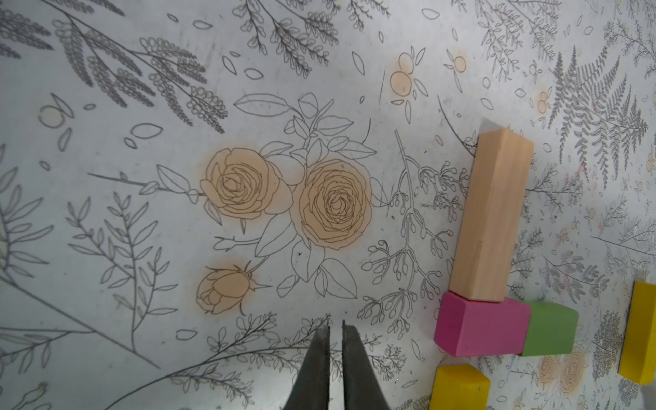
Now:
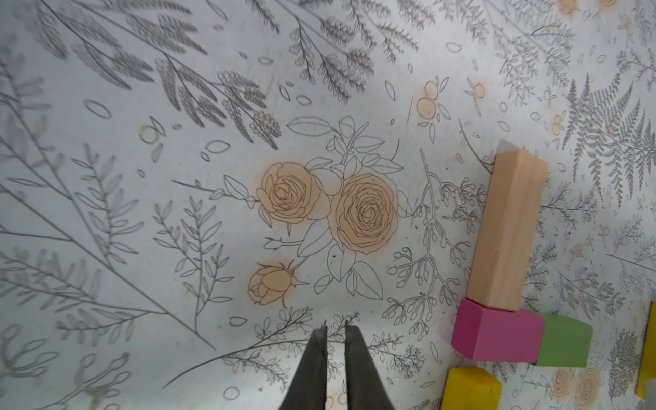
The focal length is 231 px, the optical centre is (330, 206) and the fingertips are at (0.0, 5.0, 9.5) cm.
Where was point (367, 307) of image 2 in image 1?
[340, 308]
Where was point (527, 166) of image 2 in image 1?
[511, 147]
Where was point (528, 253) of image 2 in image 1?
[513, 240]
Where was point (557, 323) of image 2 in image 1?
[543, 310]
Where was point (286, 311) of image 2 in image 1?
[244, 319]
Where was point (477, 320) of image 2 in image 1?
[460, 314]
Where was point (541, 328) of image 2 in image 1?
[526, 317]
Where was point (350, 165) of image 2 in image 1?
[314, 150]
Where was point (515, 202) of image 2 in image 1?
[499, 186]
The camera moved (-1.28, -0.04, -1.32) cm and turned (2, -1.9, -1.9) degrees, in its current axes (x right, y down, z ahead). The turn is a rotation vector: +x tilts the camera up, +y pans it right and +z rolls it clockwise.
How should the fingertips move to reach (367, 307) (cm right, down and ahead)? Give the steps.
Same point in image 1: (340, 308)
Lens distortion: small
Corrected for the turn = (340, 308) rotated by (-2, 1.9, 1.9) degrees = (344, 318)
Parallax in x = 344 − 367 = -23 px
Pixels from centre = 344 − 330 = 14 px
Depth = (focal length × move right − pixels from centre × move ahead) ÷ parallax = (231 × (-1.28) − 14 × (-1.32)) ÷ (-23) = (-295.68 − (-18.48)) ÷ (-23) = -277.2 ÷ (-23) = 12.1 cm
Right of the camera ≈ 1.9 cm
Down from the camera ≈ 5.0 cm
Offset = (right, down, depth) − fingertips = (1.9, 5.0, 12.1) − (0.0, 5.0, 9.5) = (1.9, 0.0, 2.6) cm
Between the fingers? no
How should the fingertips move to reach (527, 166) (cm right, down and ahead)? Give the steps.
Same point in image 1: (511, 147)
Lens distortion: small
Corrected for the turn = (511, 147) rotated by (-2, 1.9, 1.9) degrees = (524, 160)
Parallax in y = 160 − 166 = -6 px, too small to triangulate
Depth by eye ≈ 13.5 cm
Right of the camera = (x − centre x) × depth ÷ focal length = (527 − 330) × 13.5 ÷ 231 = 11.5 cm
Down from the camera = (y − centre y) × depth ÷ focal length = (166 − 206) × 13.5 ÷ 231 = -2.3 cm
Offset = (right, down, depth) − fingertips = (11.5, -2.3, 13.5) − (0.0, 5.0, 9.5) = (11.5, -7.3, 4.0) cm
Between the fingers? no
